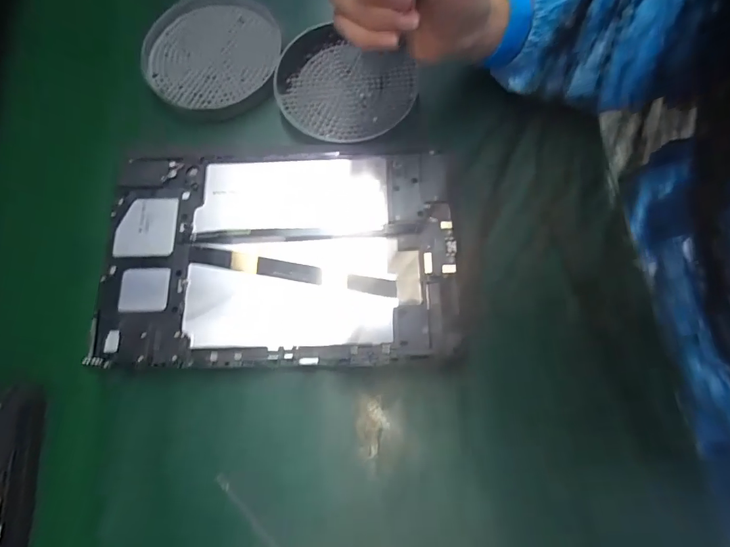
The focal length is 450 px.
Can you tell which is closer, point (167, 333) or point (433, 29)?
point (433, 29)

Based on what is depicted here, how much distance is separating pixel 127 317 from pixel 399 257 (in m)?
0.185

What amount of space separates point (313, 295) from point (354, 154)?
0.355 feet

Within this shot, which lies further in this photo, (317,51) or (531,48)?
(317,51)

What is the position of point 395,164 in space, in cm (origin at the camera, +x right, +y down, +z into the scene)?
(2.2, -7.9, 31.8)

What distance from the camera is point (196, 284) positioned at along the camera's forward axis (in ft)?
1.012

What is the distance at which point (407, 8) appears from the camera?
9.04 inches

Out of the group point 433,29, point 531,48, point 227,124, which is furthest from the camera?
point 227,124

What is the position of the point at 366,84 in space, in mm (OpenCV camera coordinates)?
(1, -154, 352)

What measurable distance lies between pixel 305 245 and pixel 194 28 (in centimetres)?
22.4

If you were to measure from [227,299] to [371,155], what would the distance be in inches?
5.62

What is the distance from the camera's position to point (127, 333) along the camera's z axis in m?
0.301

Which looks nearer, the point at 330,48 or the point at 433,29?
the point at 433,29

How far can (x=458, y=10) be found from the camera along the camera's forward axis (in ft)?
0.800

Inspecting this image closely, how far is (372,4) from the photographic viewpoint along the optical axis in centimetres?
22.8

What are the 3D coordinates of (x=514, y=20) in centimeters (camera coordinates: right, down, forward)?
(9.6, -16.5, 28.0)

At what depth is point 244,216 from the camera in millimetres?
316

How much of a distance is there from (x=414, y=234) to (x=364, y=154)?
0.072 meters

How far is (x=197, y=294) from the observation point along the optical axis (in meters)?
0.307

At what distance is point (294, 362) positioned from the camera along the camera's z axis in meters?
0.296

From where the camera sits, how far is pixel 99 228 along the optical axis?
14.60 inches

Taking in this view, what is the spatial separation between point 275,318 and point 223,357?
4.1 cm

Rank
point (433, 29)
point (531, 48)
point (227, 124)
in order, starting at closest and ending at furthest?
1. point (433, 29)
2. point (531, 48)
3. point (227, 124)
